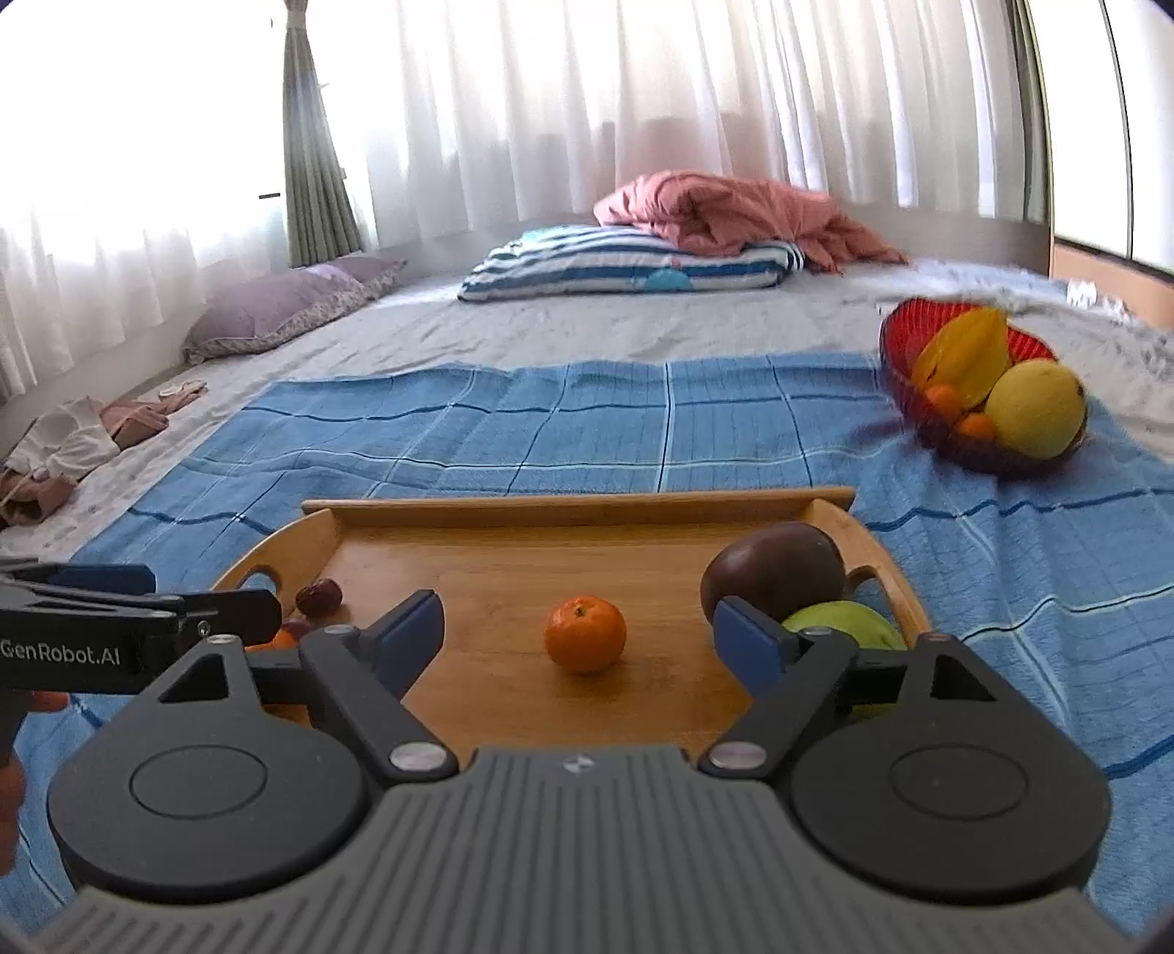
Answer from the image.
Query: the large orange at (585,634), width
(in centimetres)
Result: Just about 3.6 cm.
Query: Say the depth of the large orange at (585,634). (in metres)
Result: Around 0.230 m.
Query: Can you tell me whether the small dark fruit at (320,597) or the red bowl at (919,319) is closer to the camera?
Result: The small dark fruit is closer to the camera.
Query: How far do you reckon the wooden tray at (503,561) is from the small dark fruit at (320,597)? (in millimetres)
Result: It comes to 111 mm.
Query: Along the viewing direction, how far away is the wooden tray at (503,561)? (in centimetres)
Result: It's roughly 32.0 cm from the lens.
